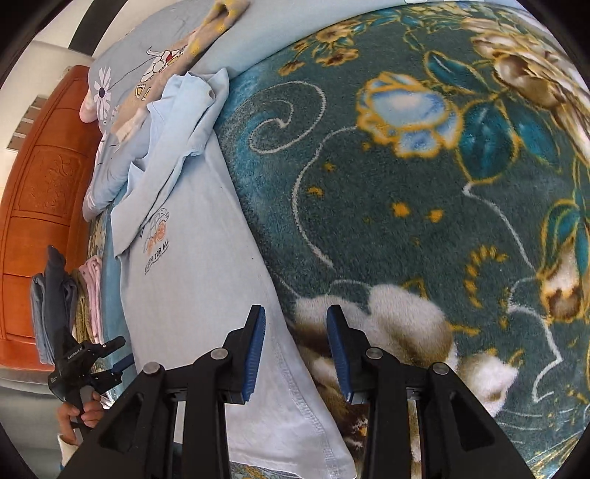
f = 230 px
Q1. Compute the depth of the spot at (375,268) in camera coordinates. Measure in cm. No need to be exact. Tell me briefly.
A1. The spot at (375,268) is at a depth of 12 centimetres.

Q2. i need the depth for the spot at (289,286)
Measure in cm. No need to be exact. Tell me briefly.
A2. The estimated depth of the spot at (289,286) from the camera is 15 centimetres.

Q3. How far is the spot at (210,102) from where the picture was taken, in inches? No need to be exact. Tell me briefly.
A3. The distance from the camera to the spot at (210,102) is 8 inches.

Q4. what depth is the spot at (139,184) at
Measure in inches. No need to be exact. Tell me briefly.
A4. The depth of the spot at (139,184) is 13 inches.

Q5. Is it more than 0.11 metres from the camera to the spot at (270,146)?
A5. yes

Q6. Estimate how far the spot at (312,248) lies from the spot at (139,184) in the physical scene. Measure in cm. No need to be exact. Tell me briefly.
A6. The spot at (139,184) and the spot at (312,248) sit about 38 centimetres from each other.

